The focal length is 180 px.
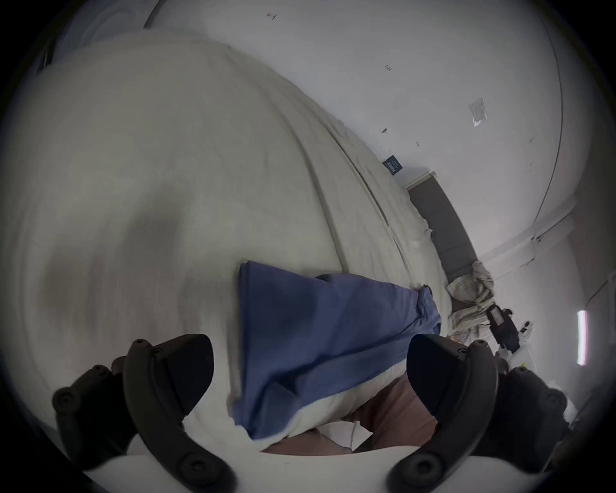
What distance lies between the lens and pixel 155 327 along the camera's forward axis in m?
0.079

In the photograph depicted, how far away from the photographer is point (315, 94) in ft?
2.550

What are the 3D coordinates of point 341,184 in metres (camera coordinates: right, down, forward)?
(0.065, -0.122, 0.341)

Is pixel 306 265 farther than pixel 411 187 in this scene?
No

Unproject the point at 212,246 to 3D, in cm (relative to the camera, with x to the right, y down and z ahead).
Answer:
(-7.4, -0.1, 12.9)

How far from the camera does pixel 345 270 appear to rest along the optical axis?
0.246 m

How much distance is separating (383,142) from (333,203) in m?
1.138

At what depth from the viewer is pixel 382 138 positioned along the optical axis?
1.048m

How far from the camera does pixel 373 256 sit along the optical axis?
33.3 centimetres

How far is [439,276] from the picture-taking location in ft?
3.023

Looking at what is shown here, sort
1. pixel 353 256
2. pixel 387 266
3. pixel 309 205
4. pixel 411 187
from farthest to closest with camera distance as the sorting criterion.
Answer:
pixel 411 187, pixel 387 266, pixel 353 256, pixel 309 205

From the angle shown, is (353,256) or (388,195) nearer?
(353,256)

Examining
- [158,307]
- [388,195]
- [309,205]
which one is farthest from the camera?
[388,195]

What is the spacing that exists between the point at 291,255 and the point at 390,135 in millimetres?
1275

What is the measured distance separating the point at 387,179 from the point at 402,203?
15.7cm

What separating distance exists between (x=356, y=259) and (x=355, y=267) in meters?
0.016

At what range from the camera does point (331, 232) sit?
253 mm

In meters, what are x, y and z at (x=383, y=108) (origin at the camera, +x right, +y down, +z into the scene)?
(0.457, -0.847, 0.843)

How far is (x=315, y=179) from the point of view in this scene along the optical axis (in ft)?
0.914

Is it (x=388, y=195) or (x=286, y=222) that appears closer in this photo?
(x=286, y=222)

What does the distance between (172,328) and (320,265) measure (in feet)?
0.531

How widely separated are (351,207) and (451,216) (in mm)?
1184

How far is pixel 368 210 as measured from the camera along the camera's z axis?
0.404m
